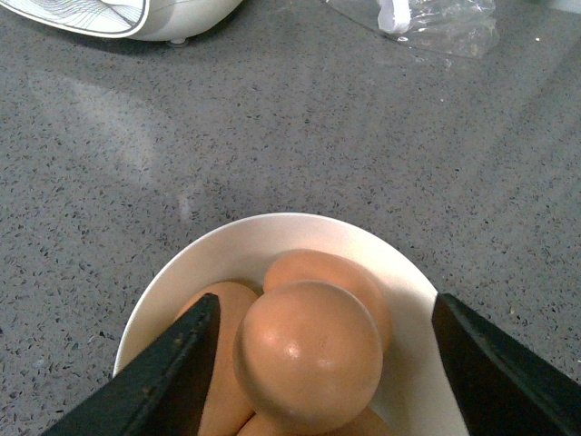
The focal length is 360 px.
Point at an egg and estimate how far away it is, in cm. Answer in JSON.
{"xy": [310, 354], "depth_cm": 8.5}
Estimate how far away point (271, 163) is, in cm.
23.2
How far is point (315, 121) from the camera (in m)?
0.261
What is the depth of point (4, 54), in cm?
27.5
